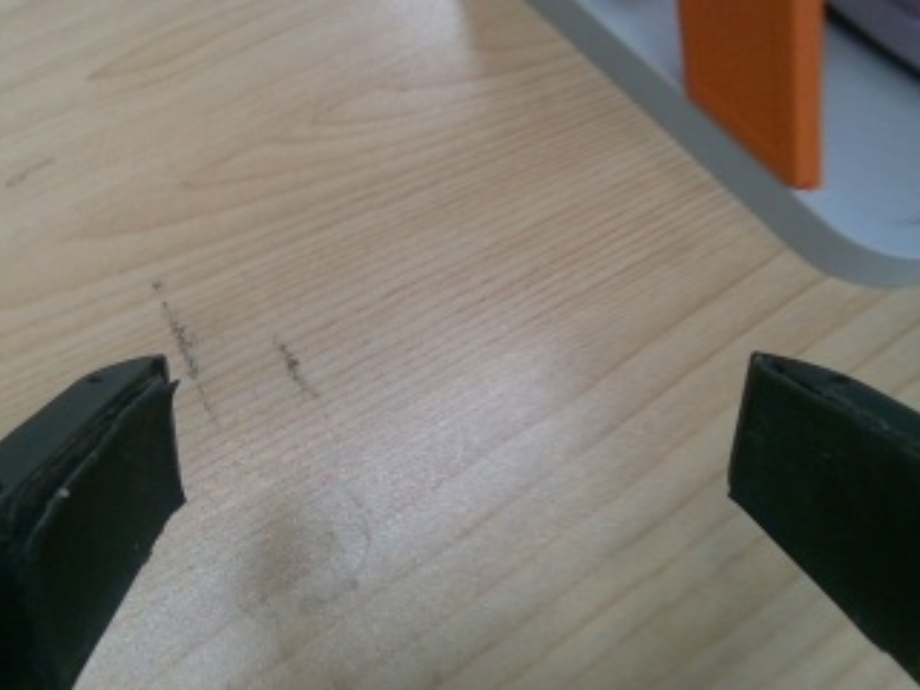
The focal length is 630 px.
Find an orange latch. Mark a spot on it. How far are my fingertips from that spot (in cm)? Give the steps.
Where the fingertips would meet: at (438, 386), depth ≈ 11.4 cm
Orange latch: at (760, 79), depth ≈ 13.7 cm
Ahead = object depth - fingertip depth = 13.7 - 11.4 = 2.3 cm
Right of the fingertips ≈ 7.3 cm
Down from the fingertips ≈ -6.6 cm
Distance = √(ahead² + right² + down²) = √(2.3² + 7.3² + (-6.6)²) = 10.1 cm
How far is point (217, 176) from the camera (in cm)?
17.0
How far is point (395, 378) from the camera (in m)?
0.143
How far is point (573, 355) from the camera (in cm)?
14.3
